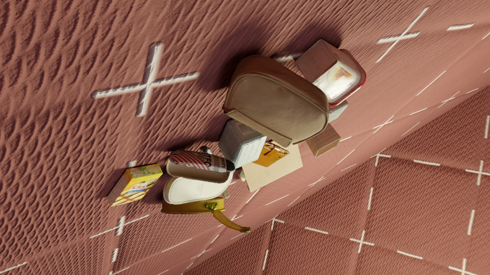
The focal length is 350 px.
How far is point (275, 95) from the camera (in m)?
0.64
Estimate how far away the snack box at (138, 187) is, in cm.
86.5
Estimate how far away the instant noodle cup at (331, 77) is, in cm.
77.7
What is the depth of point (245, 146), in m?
0.85
